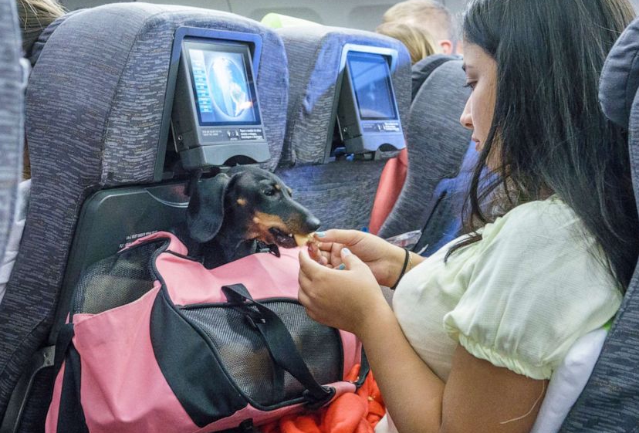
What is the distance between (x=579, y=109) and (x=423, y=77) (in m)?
1.67

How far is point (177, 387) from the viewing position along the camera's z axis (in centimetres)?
113

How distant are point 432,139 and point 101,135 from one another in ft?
4.74

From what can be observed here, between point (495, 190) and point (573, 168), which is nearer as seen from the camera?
point (573, 168)

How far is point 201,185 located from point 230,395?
1.77ft

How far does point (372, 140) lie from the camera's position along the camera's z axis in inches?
87.3

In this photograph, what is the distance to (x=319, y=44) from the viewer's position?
205 centimetres

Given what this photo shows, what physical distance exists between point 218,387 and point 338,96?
1260 millimetres

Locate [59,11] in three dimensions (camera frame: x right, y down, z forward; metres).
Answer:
(-0.65, -0.51, 1.60)

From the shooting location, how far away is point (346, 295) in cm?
114

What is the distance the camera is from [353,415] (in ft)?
4.13

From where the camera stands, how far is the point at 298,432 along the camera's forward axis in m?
1.25

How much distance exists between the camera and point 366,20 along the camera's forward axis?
683cm

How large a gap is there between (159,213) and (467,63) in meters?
0.76

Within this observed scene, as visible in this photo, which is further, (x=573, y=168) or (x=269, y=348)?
(x=269, y=348)

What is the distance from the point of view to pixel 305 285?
1.22m

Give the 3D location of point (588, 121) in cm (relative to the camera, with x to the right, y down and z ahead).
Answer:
(40, -14, 98)

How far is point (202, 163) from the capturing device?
1.44 metres

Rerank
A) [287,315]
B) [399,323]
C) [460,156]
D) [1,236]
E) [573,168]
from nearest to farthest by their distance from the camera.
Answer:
[1,236] < [573,168] < [399,323] < [287,315] < [460,156]

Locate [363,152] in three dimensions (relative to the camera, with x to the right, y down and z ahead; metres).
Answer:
(0.15, -0.22, 2.21)

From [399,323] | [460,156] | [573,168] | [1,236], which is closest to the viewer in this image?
[1,236]

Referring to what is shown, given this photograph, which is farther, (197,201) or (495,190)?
(197,201)

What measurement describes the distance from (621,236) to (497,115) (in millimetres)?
264
